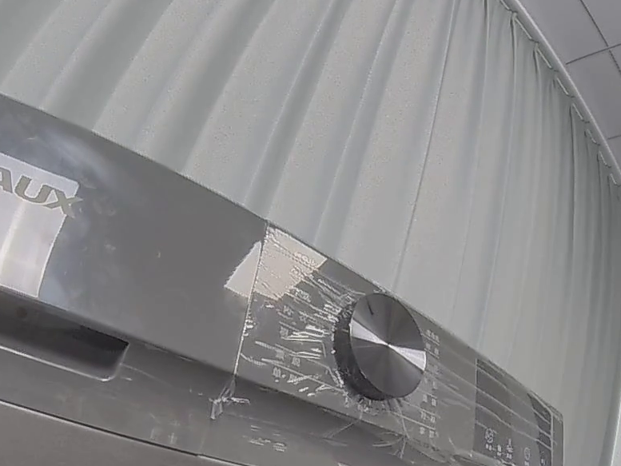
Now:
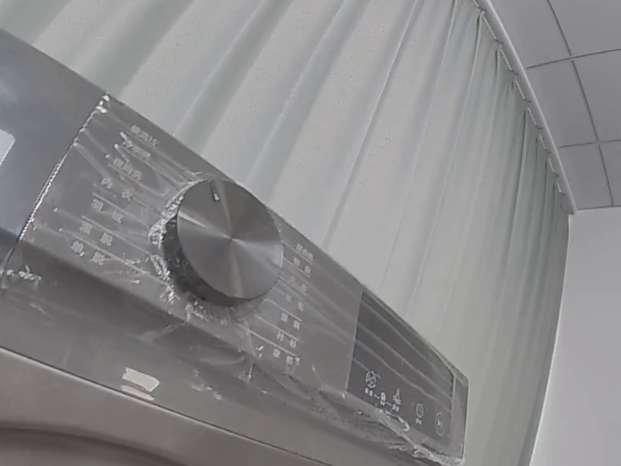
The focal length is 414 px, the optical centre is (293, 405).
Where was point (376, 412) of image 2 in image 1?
[494, 463]
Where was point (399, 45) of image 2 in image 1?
[441, 65]
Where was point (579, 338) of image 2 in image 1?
out of view
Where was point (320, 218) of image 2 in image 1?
[391, 250]
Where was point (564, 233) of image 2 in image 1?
out of view
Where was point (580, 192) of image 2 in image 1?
out of view
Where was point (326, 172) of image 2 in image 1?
[391, 204]
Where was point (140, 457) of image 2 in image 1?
out of view
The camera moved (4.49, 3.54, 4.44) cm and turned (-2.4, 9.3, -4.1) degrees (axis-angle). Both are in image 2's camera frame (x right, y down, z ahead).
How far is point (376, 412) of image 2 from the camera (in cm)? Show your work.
In image 1: (494, 463)
Lens distortion: too large to triangulate
Depth by eye ≈ 27.1 cm
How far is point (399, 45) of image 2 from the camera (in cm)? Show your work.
In image 1: (441, 65)
Lens distortion: too large to triangulate
Depth by eye ≈ 106.4 cm
